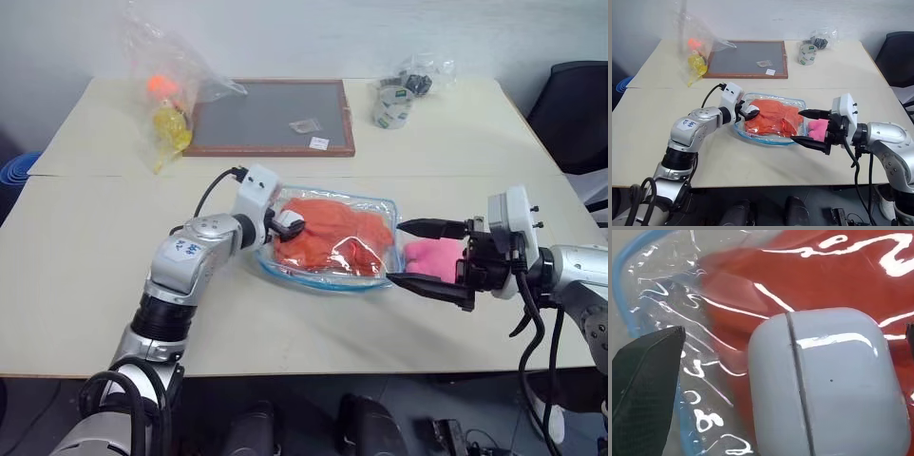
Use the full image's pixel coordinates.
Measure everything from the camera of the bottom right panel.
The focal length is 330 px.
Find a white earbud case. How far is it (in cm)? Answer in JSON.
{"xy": [827, 389], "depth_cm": 9.3}
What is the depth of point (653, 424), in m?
0.073
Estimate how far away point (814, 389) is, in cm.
9.3
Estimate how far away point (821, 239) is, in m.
0.146
